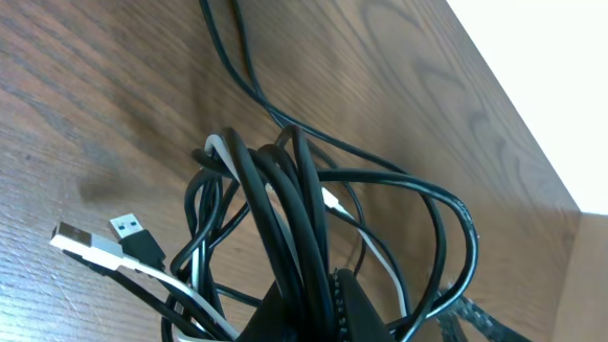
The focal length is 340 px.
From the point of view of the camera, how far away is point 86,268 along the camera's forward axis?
0.708 feet

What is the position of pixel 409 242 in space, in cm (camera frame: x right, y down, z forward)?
(12.8, 8.6, 40.6)

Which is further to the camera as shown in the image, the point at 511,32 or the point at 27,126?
the point at 511,32

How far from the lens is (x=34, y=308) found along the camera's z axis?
7.96 inches

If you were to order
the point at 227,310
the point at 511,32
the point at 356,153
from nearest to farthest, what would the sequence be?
the point at 227,310
the point at 356,153
the point at 511,32

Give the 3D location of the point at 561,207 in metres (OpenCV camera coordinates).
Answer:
(0.562, 0.080, 0.713)

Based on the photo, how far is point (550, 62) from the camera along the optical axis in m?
0.431

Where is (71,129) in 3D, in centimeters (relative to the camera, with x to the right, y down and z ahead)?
(-13.8, -2.5, 20.6)

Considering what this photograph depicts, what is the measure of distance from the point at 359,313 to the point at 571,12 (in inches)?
17.86

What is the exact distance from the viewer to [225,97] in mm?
260

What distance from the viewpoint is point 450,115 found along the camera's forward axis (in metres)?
0.437

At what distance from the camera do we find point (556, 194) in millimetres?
686

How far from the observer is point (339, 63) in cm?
32.3

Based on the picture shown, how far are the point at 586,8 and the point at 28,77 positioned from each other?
1.628 ft

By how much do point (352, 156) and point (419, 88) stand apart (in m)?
0.133

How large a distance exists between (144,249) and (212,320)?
0.147 feet

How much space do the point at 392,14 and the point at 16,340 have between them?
1.329ft

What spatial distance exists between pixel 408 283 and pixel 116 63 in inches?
14.72

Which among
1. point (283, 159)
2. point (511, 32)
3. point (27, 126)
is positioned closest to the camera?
point (283, 159)

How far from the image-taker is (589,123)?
0.504 m

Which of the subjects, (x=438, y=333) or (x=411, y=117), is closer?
(x=411, y=117)

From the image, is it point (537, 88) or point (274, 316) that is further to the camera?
point (537, 88)

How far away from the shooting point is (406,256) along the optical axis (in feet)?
1.325
